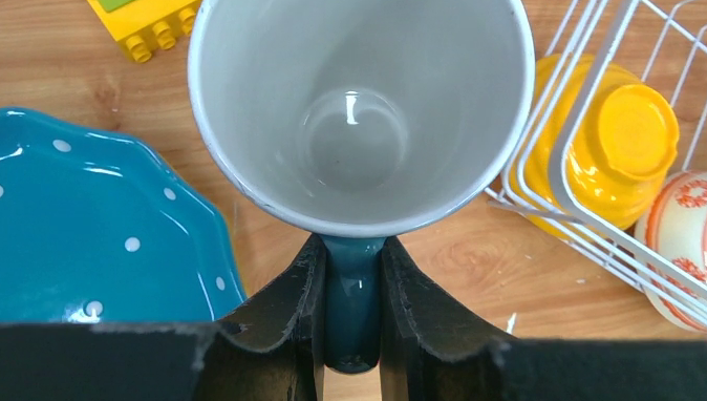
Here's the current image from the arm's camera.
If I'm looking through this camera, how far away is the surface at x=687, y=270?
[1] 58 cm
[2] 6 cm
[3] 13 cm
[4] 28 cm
[4]
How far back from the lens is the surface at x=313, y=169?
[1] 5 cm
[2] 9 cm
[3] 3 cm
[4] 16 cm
[4]
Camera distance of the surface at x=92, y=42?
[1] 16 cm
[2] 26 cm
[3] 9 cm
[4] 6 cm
[2]
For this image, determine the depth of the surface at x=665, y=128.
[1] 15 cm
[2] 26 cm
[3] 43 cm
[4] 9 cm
[2]
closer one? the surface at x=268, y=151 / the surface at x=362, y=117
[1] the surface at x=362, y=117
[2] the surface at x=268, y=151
[2]
